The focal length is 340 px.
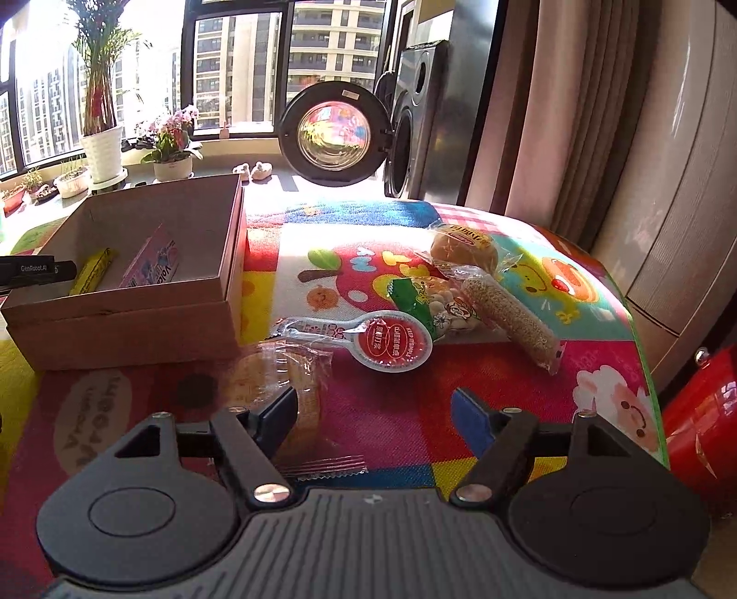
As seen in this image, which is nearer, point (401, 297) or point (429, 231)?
point (401, 297)

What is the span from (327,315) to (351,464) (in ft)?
0.42

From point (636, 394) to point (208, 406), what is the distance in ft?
1.18

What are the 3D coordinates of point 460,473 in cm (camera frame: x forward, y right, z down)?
(18.5, 5.2, 9.7)

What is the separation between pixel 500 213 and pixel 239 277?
568 mm

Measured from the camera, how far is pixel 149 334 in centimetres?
19.5

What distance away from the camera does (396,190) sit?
52.31 inches

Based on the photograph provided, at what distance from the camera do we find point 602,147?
1.662 ft

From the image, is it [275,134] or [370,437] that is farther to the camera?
[275,134]

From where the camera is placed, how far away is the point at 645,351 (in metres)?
0.50

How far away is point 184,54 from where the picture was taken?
5.091ft

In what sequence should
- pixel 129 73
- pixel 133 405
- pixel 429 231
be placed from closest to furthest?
1. pixel 133 405
2. pixel 429 231
3. pixel 129 73

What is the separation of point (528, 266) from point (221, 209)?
35.8 centimetres

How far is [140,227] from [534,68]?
2.130 feet

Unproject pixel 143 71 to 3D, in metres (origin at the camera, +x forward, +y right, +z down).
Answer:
(1.551, -1.603, -1.664)

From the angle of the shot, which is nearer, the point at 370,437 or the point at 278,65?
the point at 370,437

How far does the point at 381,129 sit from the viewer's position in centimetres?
134.3

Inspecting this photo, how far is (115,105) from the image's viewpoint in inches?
59.70

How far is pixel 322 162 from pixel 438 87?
773 mm

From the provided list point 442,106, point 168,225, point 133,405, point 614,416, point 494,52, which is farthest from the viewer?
point 442,106

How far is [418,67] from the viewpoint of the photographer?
90.0 cm

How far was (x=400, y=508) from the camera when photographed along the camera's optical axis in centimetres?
5.2

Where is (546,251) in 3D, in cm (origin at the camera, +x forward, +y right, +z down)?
(43.5, 24.1, -8.3)
